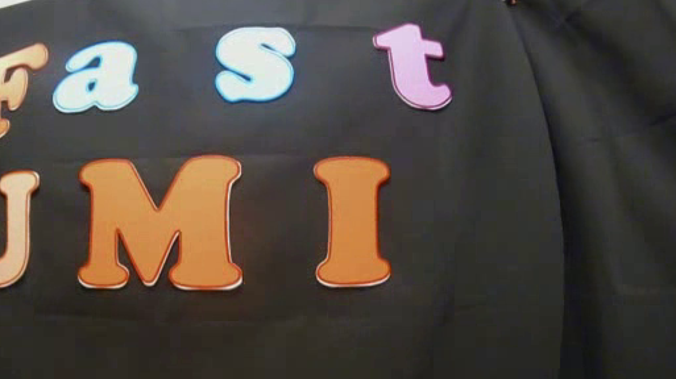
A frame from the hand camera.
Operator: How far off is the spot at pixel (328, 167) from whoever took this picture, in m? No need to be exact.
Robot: 0.95 metres
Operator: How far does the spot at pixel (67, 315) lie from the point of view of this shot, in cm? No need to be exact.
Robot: 79 centimetres
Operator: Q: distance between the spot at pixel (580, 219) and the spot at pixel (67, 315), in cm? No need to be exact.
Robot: 122 centimetres
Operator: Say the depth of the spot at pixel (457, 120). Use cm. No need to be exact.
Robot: 105 centimetres
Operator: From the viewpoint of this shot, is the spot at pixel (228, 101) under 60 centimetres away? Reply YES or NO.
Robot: NO
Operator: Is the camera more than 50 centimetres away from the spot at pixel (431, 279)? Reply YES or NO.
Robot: YES
